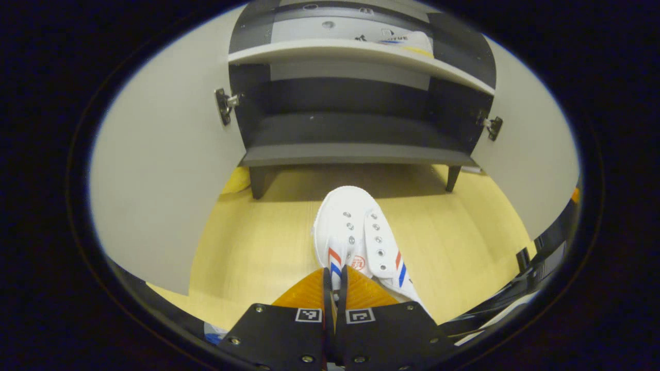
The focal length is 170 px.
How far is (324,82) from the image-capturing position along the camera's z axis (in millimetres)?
313

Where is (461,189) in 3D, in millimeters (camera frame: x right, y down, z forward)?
(340, 8, 327)

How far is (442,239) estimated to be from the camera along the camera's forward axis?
23.5 centimetres

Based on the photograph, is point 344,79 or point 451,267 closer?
point 451,267

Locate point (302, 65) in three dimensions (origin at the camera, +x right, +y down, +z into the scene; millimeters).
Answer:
(-62, -314, 269)

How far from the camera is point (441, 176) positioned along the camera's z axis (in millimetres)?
365

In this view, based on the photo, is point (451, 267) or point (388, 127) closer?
point (451, 267)

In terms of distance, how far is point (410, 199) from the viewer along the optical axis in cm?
31.2

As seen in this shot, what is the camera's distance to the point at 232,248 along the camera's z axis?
22.8cm

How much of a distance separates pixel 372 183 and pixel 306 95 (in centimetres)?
28.3

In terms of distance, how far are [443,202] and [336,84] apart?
0.393 m

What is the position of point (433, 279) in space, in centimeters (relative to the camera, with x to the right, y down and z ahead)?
(16.5, 16.7, 18.3)

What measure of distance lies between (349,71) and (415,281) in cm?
49.0

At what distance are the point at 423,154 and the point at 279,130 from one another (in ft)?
0.831

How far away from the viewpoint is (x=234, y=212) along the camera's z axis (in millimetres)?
286

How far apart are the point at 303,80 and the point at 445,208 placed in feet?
1.491

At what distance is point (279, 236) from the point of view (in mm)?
257

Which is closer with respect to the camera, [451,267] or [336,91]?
[451,267]

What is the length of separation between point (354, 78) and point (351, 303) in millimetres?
442

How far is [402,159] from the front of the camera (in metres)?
0.214

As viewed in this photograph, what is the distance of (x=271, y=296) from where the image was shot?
174 millimetres
